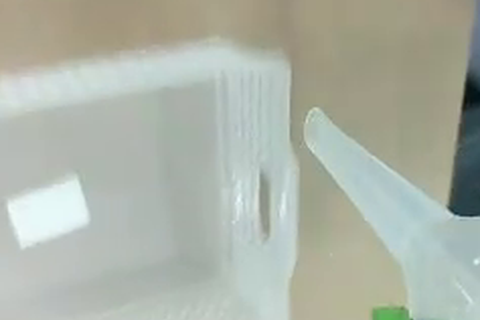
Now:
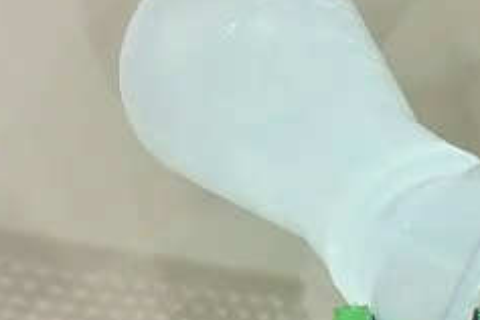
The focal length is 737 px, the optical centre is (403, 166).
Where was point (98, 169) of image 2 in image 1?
out of view
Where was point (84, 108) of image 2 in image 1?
out of view
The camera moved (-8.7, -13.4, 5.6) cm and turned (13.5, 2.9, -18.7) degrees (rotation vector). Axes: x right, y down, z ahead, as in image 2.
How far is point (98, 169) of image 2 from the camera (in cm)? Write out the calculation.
In image 1: out of view, so can't triangulate
Estimated depth ≈ 29.8 cm
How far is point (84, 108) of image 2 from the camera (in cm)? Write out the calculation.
In image 1: out of view, so can't triangulate
Estimated depth ≈ 28.5 cm
